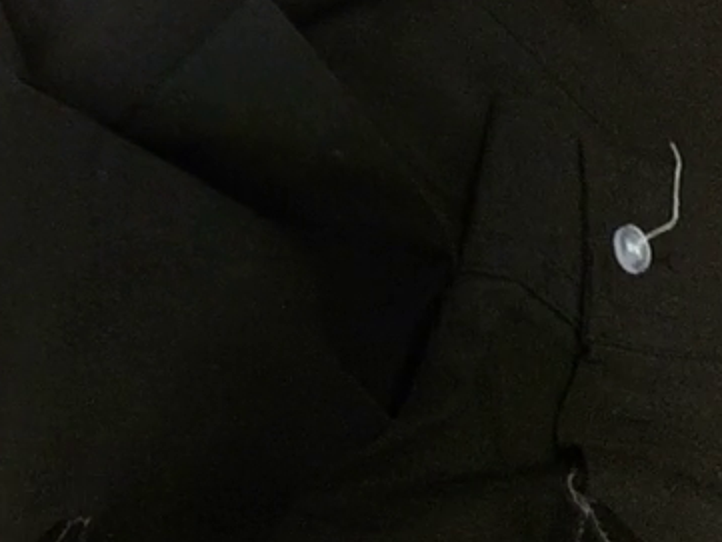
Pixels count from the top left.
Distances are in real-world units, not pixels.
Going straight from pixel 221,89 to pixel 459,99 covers 0.062 meters.
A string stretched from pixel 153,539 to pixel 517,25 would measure 0.151 meters.
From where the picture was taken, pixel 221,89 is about 0.135 meters away.
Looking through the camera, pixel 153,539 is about 0.129 meters away.
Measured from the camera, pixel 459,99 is 0.166 meters away.
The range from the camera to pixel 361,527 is 0.130 meters.
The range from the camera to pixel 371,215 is 0.144 meters.
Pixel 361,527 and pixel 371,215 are 0.064 meters apart.
